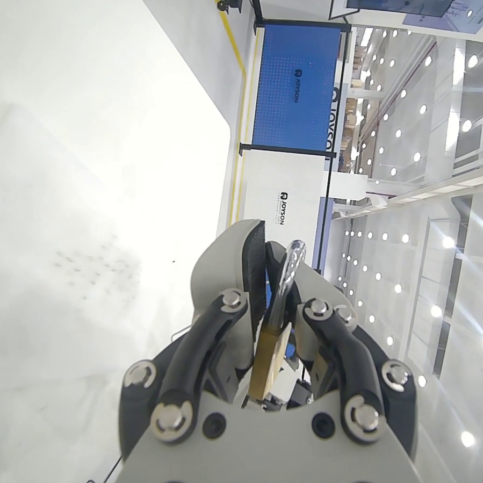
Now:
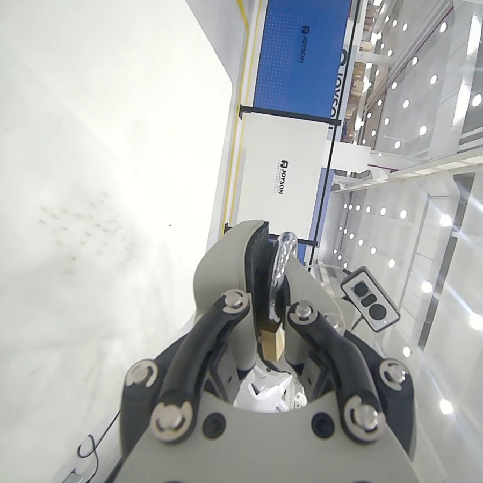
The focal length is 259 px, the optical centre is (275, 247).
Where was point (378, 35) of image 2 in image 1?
[367, 72]
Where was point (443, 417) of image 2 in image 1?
[466, 450]
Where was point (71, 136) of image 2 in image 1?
[86, 187]
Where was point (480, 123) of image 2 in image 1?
[472, 147]
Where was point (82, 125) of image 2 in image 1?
[95, 177]
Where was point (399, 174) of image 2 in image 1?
[398, 200]
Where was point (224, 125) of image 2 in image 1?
[224, 163]
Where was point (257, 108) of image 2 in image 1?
[255, 145]
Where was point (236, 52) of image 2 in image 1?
[235, 96]
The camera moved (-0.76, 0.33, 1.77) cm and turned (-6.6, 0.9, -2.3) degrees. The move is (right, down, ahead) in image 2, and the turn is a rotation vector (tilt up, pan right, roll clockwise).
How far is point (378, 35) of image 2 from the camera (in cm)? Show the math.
Same point in image 1: (367, 72)
Lens distortion: too large to triangulate
Estimated depth ~ 555.3 cm
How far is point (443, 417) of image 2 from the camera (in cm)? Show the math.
Same point in image 1: (466, 450)
Lens distortion: too large to triangulate
Estimated depth ~ 449.6 cm
